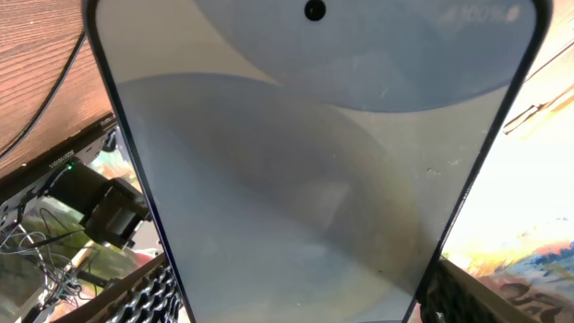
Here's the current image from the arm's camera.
The surface at 207,152 has a depth from the camera of 64 mm.
Measured from the camera, the surface at 378,177 is 65 mm away.
Between the surface at 88,201 and the surface at 502,197, the one that lies farther from the camera is the surface at 502,197.
The distance from the camera to the surface at 352,40 is 51 mm.
